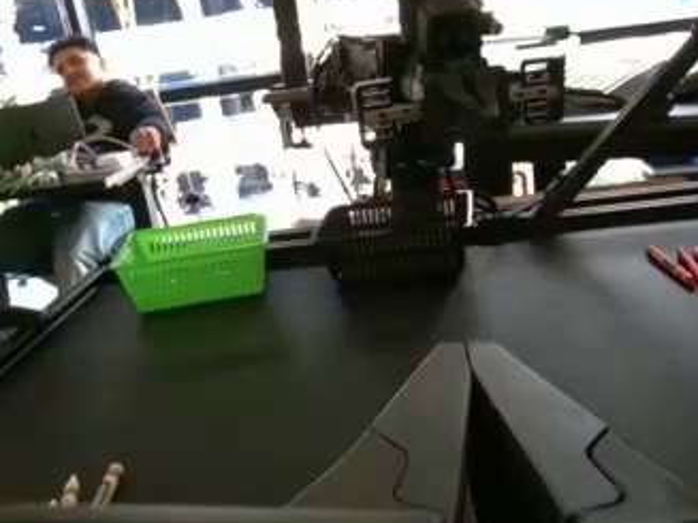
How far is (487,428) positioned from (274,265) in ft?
2.28

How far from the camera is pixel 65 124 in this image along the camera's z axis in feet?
6.97

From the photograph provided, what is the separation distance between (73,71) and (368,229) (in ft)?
6.32

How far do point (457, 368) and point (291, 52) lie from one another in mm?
1202

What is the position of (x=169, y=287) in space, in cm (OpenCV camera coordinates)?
(-17.4, 2.5, 68.4)

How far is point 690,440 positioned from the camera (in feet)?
1.25

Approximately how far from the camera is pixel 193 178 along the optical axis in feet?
10.94

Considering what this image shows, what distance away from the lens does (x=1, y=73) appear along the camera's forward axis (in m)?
3.19

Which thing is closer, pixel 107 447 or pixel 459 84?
pixel 107 447

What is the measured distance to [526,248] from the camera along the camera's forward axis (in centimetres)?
71.3

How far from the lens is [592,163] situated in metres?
0.72

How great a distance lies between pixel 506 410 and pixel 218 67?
130.85 inches

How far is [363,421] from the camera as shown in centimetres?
45.4

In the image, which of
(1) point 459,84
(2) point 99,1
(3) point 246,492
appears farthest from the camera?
(2) point 99,1

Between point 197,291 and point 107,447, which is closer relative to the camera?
point 107,447

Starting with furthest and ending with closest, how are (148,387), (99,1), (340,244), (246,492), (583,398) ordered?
(99,1) > (340,244) > (148,387) > (583,398) > (246,492)

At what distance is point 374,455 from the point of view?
70 millimetres

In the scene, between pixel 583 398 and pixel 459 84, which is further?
pixel 459 84

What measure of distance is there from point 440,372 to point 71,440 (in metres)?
0.46

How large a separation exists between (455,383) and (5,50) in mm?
3584

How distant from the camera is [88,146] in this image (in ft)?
7.30

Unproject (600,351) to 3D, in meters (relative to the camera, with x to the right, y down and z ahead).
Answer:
(0.183, 0.065, 0.492)

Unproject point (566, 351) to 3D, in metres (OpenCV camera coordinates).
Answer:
(0.160, 0.066, 0.499)
